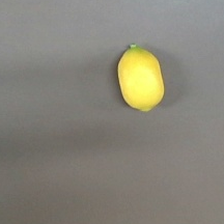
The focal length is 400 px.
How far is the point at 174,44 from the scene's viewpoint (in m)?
0.565

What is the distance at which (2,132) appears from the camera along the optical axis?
62.3 cm

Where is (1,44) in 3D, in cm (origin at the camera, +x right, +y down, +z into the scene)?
(-15.8, -9.8, 59.0)

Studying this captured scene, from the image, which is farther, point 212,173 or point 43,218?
point 43,218

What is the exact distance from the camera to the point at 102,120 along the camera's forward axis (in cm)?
60.3

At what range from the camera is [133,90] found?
0.524 meters

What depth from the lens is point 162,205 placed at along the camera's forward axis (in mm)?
627

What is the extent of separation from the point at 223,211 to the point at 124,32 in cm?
31.4

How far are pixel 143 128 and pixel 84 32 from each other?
0.537 feet

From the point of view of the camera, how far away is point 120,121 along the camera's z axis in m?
0.601

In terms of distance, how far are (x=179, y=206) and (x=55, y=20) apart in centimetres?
33.9

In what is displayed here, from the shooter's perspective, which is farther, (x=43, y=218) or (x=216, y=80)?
(x=43, y=218)

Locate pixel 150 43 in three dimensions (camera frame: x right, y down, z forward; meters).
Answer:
(0.056, -0.098, 0.568)

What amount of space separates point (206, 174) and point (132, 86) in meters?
0.195

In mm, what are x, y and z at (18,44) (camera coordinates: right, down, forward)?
(-134, -97, 588)

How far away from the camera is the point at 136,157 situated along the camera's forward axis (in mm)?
612

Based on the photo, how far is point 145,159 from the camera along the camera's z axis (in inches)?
24.06

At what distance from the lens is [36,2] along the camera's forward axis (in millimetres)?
571

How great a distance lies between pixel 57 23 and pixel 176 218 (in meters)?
0.348

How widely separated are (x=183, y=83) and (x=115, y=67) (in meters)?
0.100
